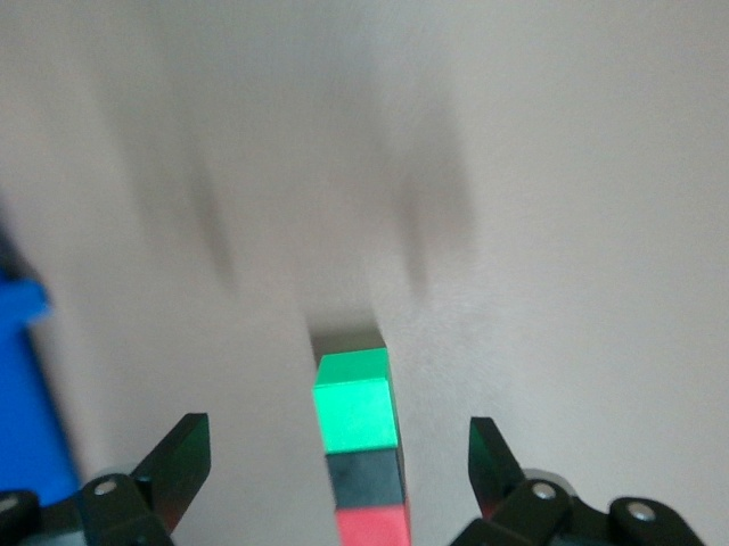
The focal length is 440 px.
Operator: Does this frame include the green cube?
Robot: Yes
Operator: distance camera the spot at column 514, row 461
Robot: 12.0 cm
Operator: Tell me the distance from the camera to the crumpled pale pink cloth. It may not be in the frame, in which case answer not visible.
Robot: not visible
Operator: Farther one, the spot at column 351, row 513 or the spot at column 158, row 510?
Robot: The spot at column 351, row 513
